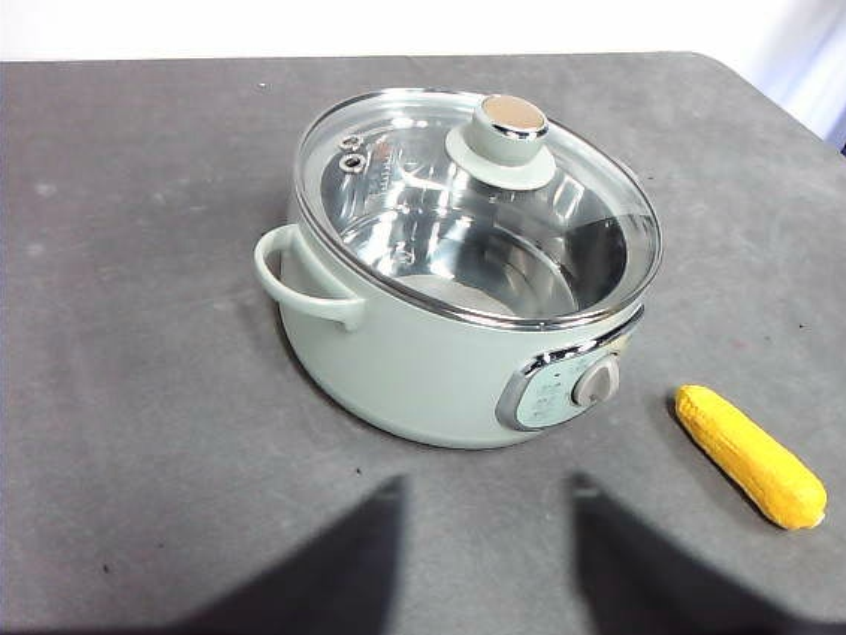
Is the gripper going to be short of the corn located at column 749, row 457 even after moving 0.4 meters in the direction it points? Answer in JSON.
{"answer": false}

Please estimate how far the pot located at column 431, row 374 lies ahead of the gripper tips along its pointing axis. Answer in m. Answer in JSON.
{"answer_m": 0.246}

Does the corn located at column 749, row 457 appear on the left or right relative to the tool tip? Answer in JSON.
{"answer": "right"}

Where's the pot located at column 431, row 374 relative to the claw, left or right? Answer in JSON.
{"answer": "left"}

